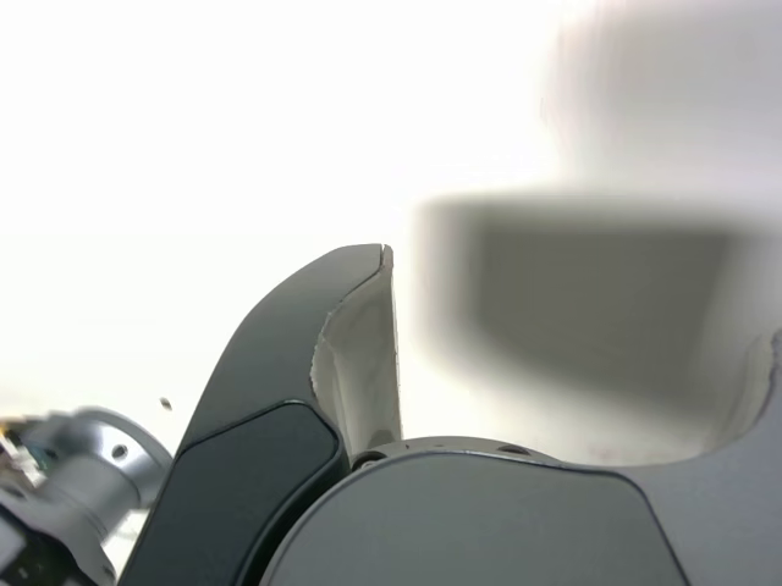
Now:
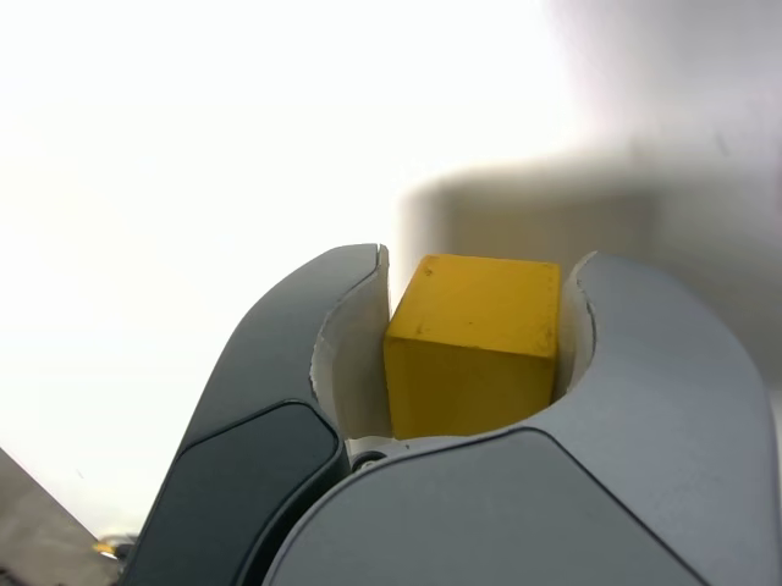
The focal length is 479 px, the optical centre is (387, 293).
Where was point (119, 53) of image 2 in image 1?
out of view
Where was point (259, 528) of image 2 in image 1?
on the gripper
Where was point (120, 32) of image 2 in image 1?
out of view
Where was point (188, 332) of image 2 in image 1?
[153, 100]
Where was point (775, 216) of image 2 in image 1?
out of view
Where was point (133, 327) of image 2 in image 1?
[81, 91]
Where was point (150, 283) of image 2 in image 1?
[116, 18]
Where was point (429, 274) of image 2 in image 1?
out of view
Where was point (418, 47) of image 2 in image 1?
out of view
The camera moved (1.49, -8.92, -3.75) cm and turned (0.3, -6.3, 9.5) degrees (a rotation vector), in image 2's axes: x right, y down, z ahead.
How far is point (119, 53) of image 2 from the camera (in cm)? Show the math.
Same point in image 1: out of view, so can't triangulate
Estimated depth ≈ 17.5 cm
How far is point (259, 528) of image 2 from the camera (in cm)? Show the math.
Same point in image 1: it moves with the camera, so can't triangulate
Estimated depth ≈ 5.9 cm
